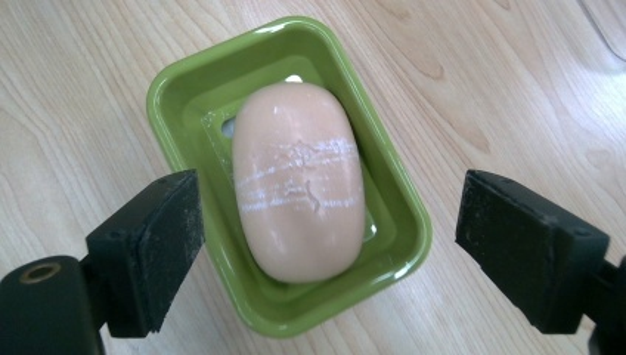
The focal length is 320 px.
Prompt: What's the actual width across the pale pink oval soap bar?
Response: 5.4 cm.

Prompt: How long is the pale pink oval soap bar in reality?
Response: 8.8 cm.

